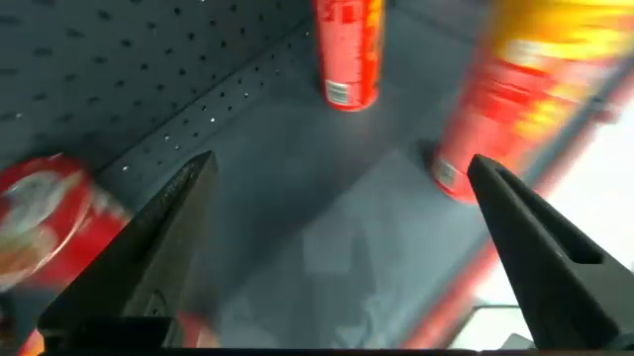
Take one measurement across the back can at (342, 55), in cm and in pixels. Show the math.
True span: about 5.7 cm
Edges: (320, 55), (380, 55)
Span in pixels = 380 - 320 = 60 px
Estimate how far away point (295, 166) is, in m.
0.340
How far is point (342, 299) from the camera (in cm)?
27.7
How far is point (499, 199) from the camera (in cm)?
10.3
